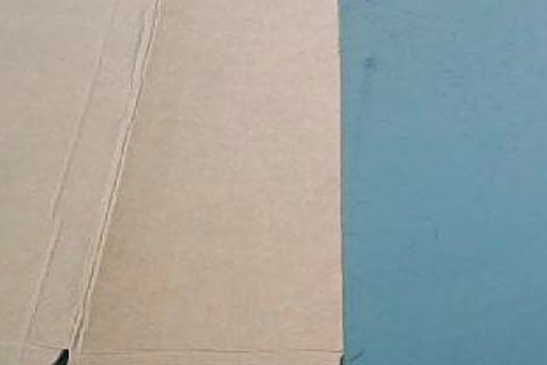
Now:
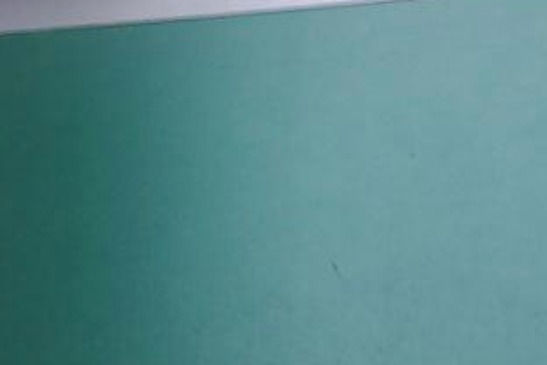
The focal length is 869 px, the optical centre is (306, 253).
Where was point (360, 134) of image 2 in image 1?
out of view
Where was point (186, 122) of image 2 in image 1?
out of view
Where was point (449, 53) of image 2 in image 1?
out of view
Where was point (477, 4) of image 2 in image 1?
out of view
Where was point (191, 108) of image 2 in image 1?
out of view
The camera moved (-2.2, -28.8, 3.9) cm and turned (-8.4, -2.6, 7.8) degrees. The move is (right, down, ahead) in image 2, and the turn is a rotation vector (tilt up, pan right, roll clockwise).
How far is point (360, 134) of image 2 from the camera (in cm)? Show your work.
In image 1: out of view, so can't triangulate
Estimated depth ≈ 52.1 cm
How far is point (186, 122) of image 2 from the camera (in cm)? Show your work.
In image 1: out of view, so can't triangulate
Estimated depth ≈ 54.2 cm
